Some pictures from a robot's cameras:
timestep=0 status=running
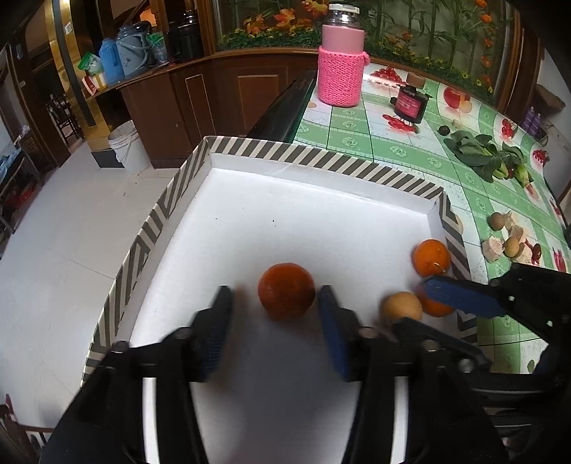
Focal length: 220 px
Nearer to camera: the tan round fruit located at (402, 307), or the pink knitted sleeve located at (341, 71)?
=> tan round fruit
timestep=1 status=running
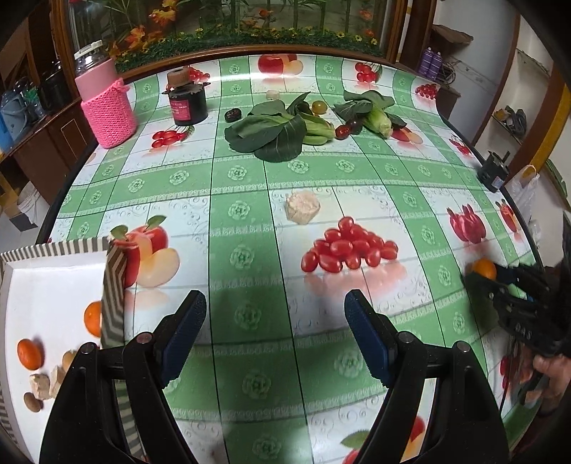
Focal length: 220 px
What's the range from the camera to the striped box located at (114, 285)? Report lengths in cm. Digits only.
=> 13.5
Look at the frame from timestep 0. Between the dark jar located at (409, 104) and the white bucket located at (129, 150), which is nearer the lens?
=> dark jar
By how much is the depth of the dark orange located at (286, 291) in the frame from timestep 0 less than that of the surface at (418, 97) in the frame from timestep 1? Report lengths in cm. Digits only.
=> 27.5
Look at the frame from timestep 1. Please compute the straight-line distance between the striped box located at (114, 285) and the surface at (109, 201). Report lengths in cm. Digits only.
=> 13.1
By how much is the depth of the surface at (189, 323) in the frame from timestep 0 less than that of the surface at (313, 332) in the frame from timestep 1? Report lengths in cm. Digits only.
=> 2.4
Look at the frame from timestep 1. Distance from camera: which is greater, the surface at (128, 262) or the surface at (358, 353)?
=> surface at (128, 262)
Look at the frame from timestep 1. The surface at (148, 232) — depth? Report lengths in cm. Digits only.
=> 18.7
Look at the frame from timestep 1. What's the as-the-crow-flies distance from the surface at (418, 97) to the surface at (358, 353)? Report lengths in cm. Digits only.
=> 58.2
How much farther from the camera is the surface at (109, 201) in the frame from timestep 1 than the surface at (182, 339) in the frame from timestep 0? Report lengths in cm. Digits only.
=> 13.7
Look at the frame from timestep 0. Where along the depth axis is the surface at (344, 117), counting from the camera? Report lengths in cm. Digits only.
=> 29.3
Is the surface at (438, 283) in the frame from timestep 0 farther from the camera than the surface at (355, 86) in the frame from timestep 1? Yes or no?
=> no
